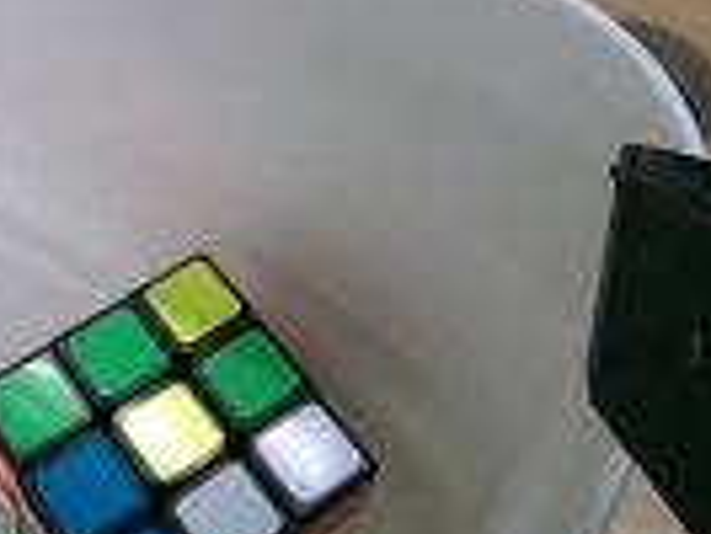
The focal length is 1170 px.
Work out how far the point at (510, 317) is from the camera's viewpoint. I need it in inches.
8.4 inches

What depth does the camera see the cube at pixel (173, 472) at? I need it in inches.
8.1 inches

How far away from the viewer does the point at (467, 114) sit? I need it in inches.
7.3 inches

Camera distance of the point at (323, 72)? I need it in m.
0.195 metres

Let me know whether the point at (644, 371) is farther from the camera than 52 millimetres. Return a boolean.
true

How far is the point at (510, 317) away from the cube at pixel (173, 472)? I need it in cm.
6.5 centimetres

